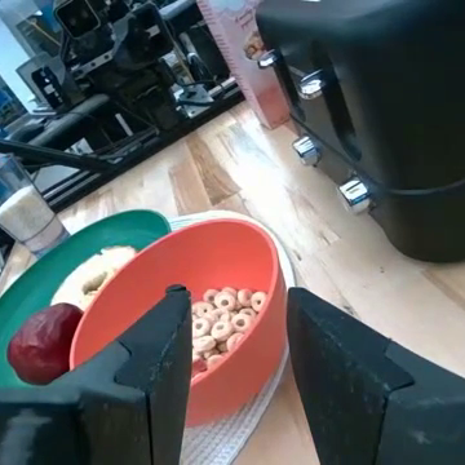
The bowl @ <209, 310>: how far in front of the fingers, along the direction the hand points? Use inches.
around 6.4 in
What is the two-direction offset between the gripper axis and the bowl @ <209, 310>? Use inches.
0.1 in to the left / 3.9 in down
